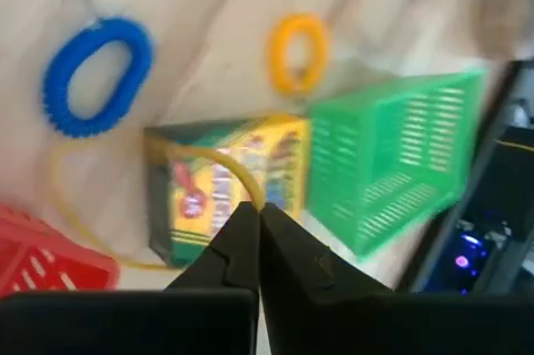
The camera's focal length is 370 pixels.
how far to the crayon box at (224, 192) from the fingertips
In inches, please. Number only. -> 3.6
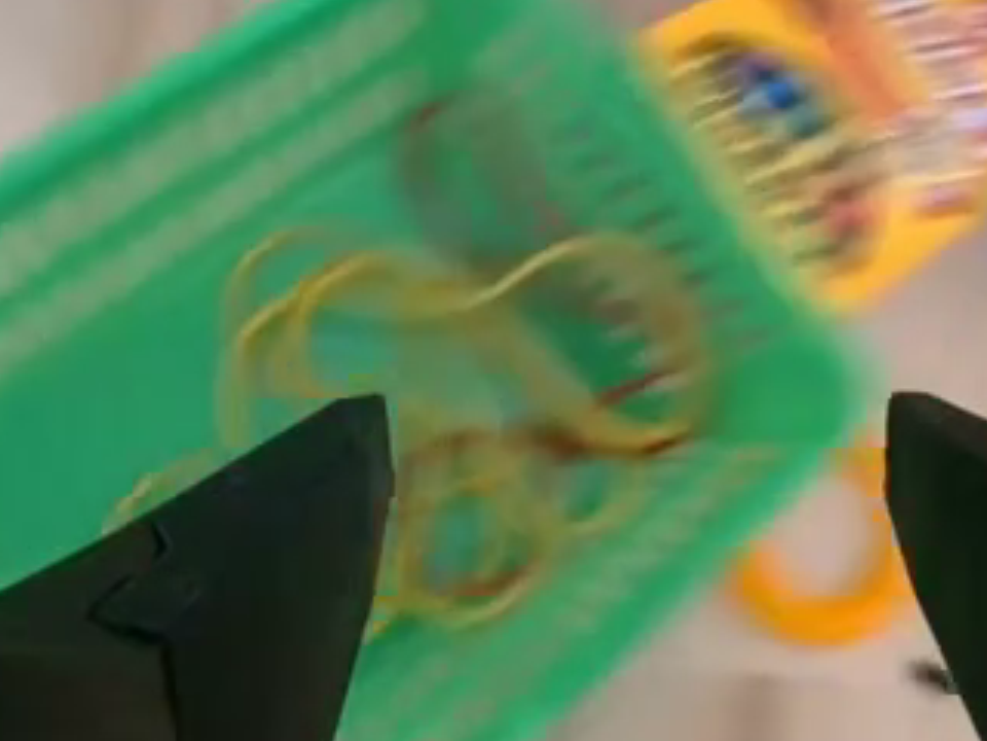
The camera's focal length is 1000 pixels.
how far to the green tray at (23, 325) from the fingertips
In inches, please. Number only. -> 4.8
